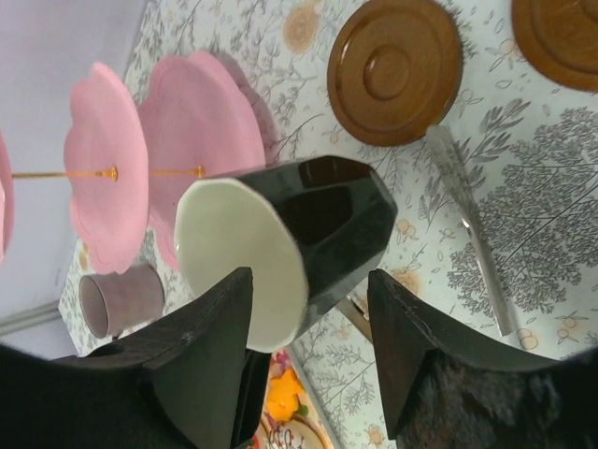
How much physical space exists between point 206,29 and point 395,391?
443mm

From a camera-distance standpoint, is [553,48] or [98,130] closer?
[553,48]

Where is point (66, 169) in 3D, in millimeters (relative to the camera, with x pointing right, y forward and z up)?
(-263, 463, 62)

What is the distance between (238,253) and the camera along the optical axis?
21.6 centimetres

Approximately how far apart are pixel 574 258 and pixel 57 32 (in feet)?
1.938

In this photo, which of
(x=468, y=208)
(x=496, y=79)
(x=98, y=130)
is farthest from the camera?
(x=98, y=130)

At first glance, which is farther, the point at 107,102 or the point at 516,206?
the point at 107,102

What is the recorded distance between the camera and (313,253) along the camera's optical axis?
0.162m

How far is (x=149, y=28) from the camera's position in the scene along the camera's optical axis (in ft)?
1.687

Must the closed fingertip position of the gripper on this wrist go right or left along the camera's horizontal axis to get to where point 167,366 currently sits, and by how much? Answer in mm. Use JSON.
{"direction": "left", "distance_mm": 25}

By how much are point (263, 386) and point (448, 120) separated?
218 millimetres

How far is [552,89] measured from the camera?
24.0cm

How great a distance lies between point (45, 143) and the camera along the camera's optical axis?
0.610 m

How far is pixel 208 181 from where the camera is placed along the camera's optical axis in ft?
0.581

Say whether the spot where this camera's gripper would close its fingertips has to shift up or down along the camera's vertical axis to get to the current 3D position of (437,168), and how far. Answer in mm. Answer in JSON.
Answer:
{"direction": "up", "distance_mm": 61}

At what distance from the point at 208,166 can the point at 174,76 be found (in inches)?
4.41

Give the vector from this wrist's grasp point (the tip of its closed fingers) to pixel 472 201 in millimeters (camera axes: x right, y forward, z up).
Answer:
(117, 128, 36)

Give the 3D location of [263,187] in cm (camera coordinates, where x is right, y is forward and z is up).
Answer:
(-1.5, 17.0, 1.5)

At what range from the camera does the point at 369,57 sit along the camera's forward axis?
30.9cm

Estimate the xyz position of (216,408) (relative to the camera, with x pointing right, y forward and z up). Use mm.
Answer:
(-20, 96, -44)

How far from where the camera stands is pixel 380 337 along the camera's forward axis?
120 mm

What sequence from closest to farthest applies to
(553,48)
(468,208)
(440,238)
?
(553,48) → (468,208) → (440,238)

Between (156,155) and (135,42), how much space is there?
0.155 metres

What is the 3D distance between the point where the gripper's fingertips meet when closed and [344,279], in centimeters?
3.8

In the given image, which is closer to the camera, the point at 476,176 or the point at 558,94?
the point at 558,94

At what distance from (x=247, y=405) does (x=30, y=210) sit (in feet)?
2.119

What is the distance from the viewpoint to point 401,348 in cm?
9.4
